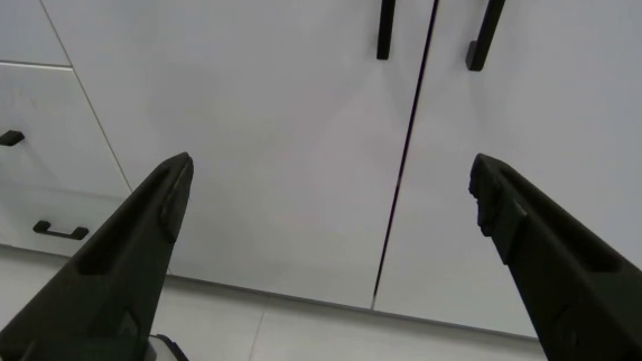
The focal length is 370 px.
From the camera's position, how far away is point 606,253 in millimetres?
82

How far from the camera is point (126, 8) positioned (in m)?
0.346

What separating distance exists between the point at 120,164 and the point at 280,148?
25.4cm

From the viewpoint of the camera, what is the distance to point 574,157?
0.385 metres

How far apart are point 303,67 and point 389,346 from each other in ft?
1.913

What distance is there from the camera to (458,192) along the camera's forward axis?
44.4cm

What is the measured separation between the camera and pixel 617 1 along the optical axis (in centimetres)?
28.1

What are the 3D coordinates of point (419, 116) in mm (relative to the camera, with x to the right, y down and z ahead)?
(101, -66, 378)

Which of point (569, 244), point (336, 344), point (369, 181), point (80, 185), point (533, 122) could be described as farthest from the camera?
point (336, 344)

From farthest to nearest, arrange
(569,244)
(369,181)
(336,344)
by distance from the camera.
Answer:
(336,344)
(369,181)
(569,244)

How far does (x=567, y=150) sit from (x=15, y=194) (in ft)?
2.767

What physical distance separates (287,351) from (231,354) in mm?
111

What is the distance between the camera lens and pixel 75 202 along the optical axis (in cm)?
61.1

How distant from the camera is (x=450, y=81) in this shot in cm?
34.7

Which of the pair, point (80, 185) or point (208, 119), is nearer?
point (208, 119)

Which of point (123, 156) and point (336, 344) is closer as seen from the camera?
point (123, 156)

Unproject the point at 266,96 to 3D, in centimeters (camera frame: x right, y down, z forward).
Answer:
(-6.1, -9.1, 39.3)

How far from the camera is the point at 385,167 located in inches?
17.16

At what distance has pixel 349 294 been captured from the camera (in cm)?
66.0

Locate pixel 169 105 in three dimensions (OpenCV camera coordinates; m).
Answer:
(-0.180, -0.088, 0.423)

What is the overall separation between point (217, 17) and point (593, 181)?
1.407ft
